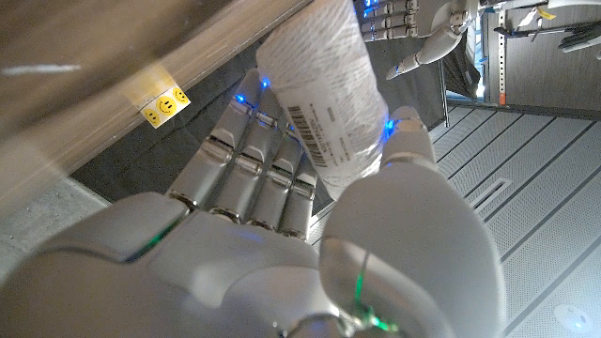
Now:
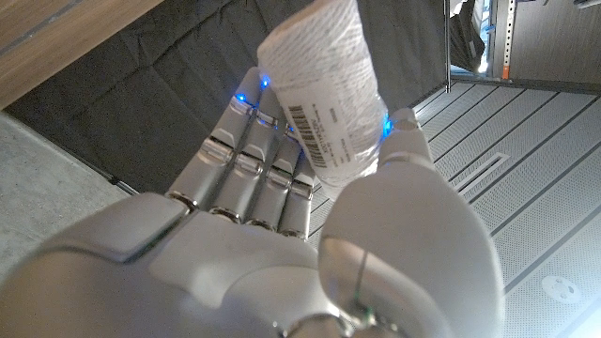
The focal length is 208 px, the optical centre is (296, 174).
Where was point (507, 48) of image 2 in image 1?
[501, 77]
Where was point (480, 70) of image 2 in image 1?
[478, 95]
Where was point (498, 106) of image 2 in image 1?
[498, 131]
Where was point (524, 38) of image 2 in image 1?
[516, 69]
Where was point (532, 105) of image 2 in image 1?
[531, 130]
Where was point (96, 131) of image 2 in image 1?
[136, 184]
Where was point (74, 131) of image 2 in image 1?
[118, 185]
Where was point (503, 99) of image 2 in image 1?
[503, 123]
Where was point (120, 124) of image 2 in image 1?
[156, 176]
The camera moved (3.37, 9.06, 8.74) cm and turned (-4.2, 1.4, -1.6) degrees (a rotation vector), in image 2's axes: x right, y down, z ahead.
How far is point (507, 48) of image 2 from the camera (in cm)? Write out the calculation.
Same point in image 1: (501, 77)
Lens distortion: small, but non-square pixels can throw off triangulation
Depth ≈ 173.5 cm
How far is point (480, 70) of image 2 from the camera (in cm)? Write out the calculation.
Same point in image 1: (478, 95)
Lens distortion: small, but non-square pixels can throw off triangulation
Depth ≈ 204.3 cm
